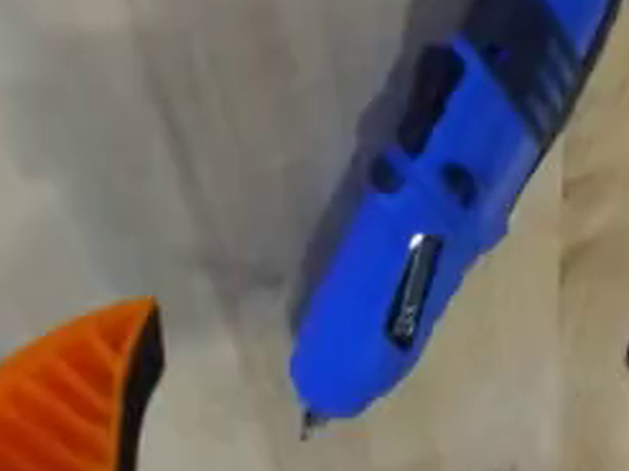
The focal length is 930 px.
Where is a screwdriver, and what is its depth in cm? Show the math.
Location: (464, 148)
Edges: (390, 139), (516, 201)
Size in pixels = sqrt((516 - 390)^2 + (201 - 139)^2) = 140 px
Actual size ≈ 4.6 cm
Distance = focal length * actual size / size in pixels = 930 * 4.6 / 140 = 30.6 cm
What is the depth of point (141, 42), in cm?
28.3
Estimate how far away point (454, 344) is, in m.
0.406
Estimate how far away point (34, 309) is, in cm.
33.9
